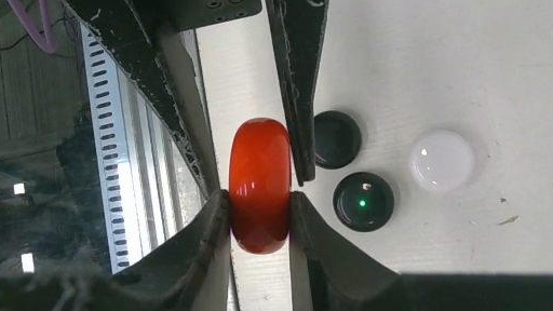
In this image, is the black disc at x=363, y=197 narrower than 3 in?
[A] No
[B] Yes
[B] Yes
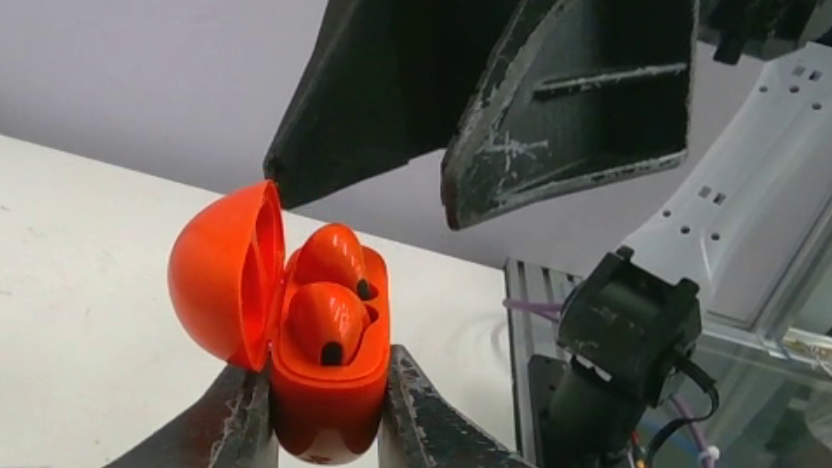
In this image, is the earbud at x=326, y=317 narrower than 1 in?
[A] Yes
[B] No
[A] Yes
